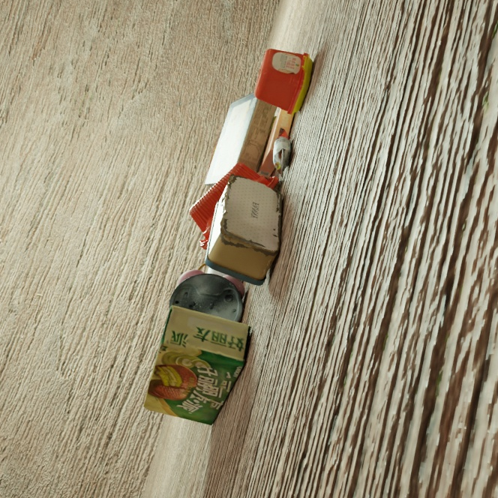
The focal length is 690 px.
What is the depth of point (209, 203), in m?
1.101
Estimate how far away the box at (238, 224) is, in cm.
93.4
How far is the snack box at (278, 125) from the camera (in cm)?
122.7
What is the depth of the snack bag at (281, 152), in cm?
107.1
